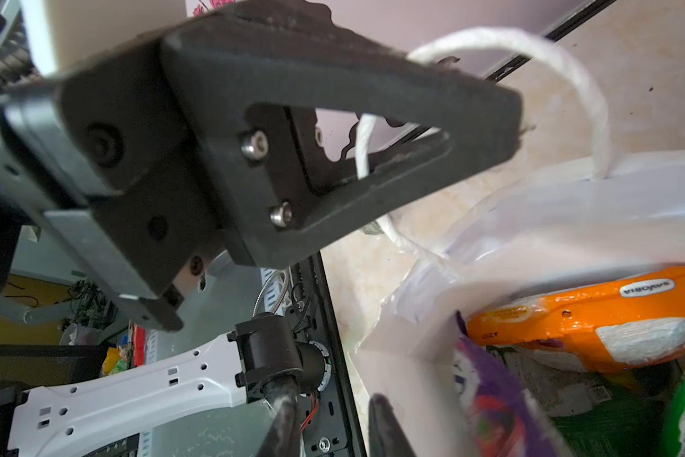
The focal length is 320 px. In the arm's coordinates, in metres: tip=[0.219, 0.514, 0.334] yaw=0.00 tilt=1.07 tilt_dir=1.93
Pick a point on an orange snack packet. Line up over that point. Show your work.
Orange snack packet: at (620, 324)
Spot straight below the gripper: (491, 412)
Offset right in the picture ≈ 0.102 m
Offset up in the picture ≈ 0.042 m
Picture right, in the arm's axes = (cos(yaw), sin(yaw)) = (cos(0.00), sin(0.00)) = (1.000, 0.000)
Picture up, in the arm's axes = (-sin(yaw), cos(yaw)) = (0.000, 1.000)
Move = offset right × picture right + offset up × picture up = 0.102 × (1.000, 0.000) + 0.042 × (0.000, 1.000) = (0.102, 0.042) m
New position = tip + move = (0.219, 0.514) + (0.102, 0.042) = (0.321, 0.556) m
Distance to move = √(0.102² + 0.042²) = 0.110 m
Already lined up (within 0.02 m)? 0.110 ≥ 0.02, so no
